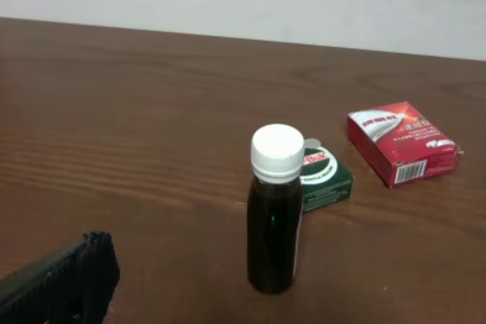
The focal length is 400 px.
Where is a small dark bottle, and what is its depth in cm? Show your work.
Pixel: (276, 145)
Edges: (247, 207), (302, 209)
Size in the image = √((302 - 247)² + (209 - 207)²) = 55 px
Real size ≈ 3.1 cm
Depth = focal length × real size / size in the image = 400 × 3.1 / 55 = 22.5 cm
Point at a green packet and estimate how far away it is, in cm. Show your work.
Pixel: (325, 176)
Edges: (323, 147), (330, 203)
Size in the image = √((330 - 323)² + (203 - 147)²) = 56 px
Real size ≈ 4.8 cm
Depth = focal length × real size / size in the image = 400 × 4.8 / 56 = 34.3 cm
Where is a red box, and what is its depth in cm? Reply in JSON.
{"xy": [411, 153], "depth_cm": 34.9}
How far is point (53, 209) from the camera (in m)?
0.31
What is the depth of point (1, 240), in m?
0.28
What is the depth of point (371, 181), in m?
0.36
